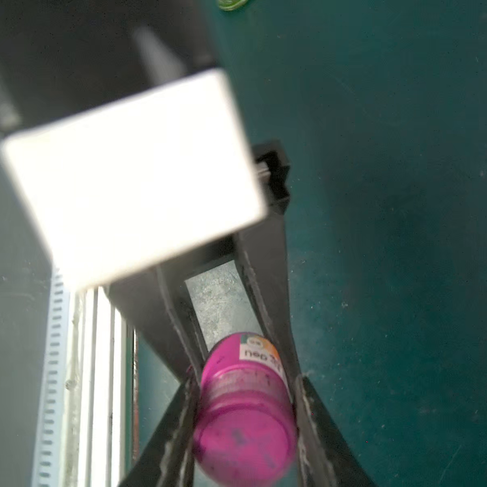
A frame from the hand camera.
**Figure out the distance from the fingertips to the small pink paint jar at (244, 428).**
1.5 centimetres

